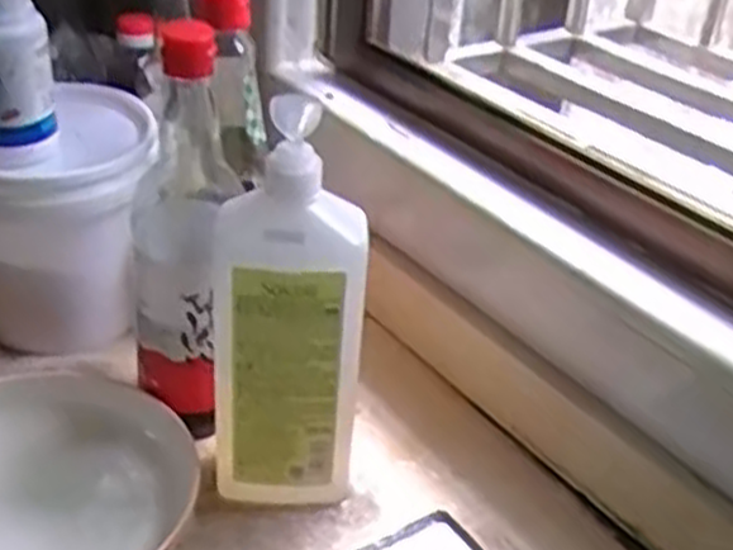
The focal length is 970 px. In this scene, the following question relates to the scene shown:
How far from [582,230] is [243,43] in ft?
0.85

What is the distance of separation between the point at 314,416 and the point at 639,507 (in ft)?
0.71

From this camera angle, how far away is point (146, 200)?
60.8 centimetres

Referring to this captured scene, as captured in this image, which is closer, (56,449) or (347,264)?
(347,264)

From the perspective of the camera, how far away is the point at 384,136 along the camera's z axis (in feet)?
2.46

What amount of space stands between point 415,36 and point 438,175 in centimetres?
29.3

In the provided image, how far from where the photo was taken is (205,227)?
0.57m

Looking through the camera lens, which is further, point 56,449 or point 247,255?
point 56,449

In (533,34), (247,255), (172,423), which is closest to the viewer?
(247,255)

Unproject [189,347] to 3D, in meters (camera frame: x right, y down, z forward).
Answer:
(-0.113, 0.046, 0.615)

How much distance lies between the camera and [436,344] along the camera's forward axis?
777 mm

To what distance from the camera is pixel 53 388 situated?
651mm

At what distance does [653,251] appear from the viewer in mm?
636

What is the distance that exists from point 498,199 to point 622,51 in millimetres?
532

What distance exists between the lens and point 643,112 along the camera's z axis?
1.16 metres

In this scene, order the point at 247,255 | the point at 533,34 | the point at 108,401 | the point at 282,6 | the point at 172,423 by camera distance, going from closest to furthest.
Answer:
the point at 247,255
the point at 172,423
the point at 108,401
the point at 282,6
the point at 533,34

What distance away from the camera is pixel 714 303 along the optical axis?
23.27 inches

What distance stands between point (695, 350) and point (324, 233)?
22.2cm

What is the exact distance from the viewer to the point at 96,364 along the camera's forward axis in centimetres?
72.9

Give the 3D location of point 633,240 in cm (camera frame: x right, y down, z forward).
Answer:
(17.7, -2.3, 64.5)

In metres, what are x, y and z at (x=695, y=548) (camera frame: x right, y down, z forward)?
(0.199, 0.165, 0.589)

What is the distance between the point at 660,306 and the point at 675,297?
0.01m

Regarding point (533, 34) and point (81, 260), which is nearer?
point (81, 260)
